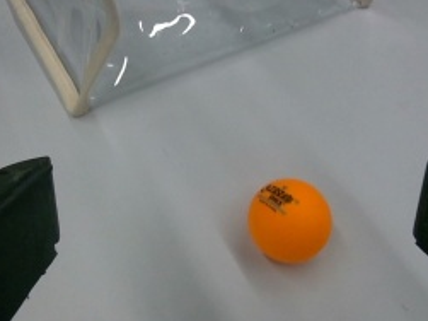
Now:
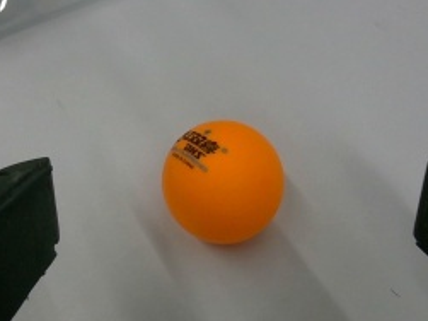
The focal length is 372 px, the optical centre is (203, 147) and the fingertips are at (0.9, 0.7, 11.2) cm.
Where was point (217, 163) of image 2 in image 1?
[292, 209]
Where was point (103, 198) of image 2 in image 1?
[199, 226]
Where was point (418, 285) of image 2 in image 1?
[423, 303]
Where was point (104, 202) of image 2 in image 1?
[200, 228]
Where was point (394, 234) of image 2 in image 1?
[408, 266]
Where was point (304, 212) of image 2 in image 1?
[344, 248]
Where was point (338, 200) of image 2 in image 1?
[367, 240]
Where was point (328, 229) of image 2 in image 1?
[359, 261]
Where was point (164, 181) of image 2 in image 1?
[251, 218]
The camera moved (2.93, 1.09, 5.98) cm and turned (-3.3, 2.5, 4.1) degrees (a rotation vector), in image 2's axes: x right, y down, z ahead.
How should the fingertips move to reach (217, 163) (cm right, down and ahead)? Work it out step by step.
Same point in image 1: (292, 209)
Lens distortion: small
Without the rotation = (292, 209) rotated by (3.3, -2.5, -4.1) degrees = (278, 181)
Parallax in x = 278 - 217 = 61 px
Pixels from centre = 278 - 203 = 75 px
Depth = (focal length * move right - pixels from centre * move ahead) / parallax = (372 * 2.93 - 75 * 5.98) / 61 = (1089.96 - 448.5) / 61 = 641.46 / 61 = 10.5 cm
Right of the camera = (x - centre x) * depth / focal length = (217 - 203) * 10.5 / 372 = 0.4 cm
Down from the camera = (y - centre y) * depth / focal length = (163 - 147) * 10.5 / 372 = 0.5 cm
Offset = (right, down, depth) - fingertips = (0.4, 0.5, 10.5) - (0.9, 0.7, 11.2) = (-0.5, -0.2, -0.7) cm
Between the fingers? yes
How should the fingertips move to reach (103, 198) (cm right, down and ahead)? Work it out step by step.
Same point in image 1: (199, 226)
Lens distortion: small
Without the rotation = (199, 226) rotated by (3.3, -2.5, -4.1) degrees = (188, 205)
Parallax in x = 188 - 103 = 85 px
Pixels from centre = 188 - 203 = -15 px
Depth = (focal length * move right - pixels from centre * move ahead) / parallax = (372 * 2.93 - (-15) * 5.98) / 85 = (1089.96 - (-89.7)) / 85 = 1179.66 / 85 = 13.9 cm
Right of the camera = (x - centre x) * depth / focal length = (103 - 203) * 13.9 / 372 = -3.7 cm
Down from the camera = (y - centre y) * depth / focal length = (198 - 147) * 13.9 / 372 = 1.9 cm
Offset = (right, down, depth) - fingertips = (-3.7, 1.9, 13.9) - (0.9, 0.7, 11.2) = (-4.6, 1.2, 2.7) cm
Between the fingers? no
